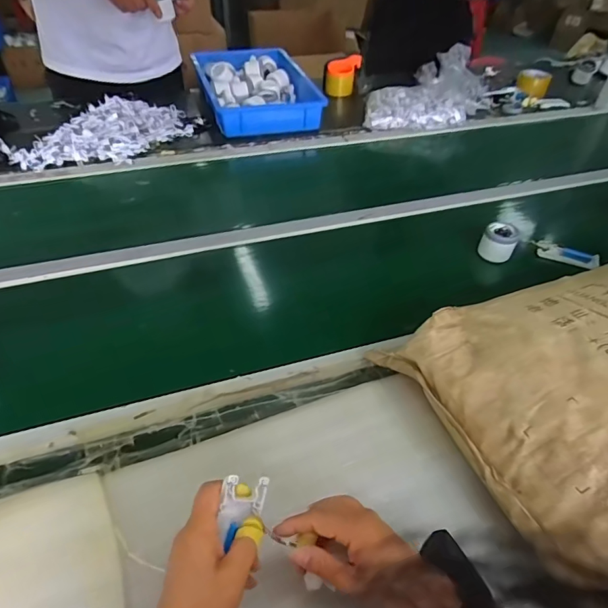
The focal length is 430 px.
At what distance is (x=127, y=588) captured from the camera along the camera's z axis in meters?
0.39

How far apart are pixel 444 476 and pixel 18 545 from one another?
1.524ft

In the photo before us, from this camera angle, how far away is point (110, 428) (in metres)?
0.52

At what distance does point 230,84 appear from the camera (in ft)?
4.03

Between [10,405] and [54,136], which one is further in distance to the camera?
[54,136]

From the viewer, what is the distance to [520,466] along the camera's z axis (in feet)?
1.39

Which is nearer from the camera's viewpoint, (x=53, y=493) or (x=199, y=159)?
(x=53, y=493)

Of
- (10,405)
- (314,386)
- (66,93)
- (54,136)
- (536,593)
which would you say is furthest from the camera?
(66,93)

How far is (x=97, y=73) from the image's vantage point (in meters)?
1.22

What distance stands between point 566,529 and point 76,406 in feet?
2.44

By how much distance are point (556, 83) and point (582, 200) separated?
769mm

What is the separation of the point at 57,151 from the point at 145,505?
33.91 inches

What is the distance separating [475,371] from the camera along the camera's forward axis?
0.48m

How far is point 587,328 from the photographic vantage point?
48.4cm

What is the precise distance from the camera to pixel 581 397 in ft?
1.37

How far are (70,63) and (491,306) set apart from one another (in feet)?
4.07

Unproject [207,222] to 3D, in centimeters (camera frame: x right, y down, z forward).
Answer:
(-32.3, -25.5, 148.1)

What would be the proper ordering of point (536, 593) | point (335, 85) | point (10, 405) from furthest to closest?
point (335, 85) → point (10, 405) → point (536, 593)

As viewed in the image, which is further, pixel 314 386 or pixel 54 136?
pixel 54 136

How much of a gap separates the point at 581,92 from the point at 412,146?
87.0 centimetres

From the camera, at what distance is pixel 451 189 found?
1923mm

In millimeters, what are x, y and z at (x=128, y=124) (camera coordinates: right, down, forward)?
(-418, -412, 1076)

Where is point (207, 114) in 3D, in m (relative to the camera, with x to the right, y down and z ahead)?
(-0.269, -0.513, 1.268)
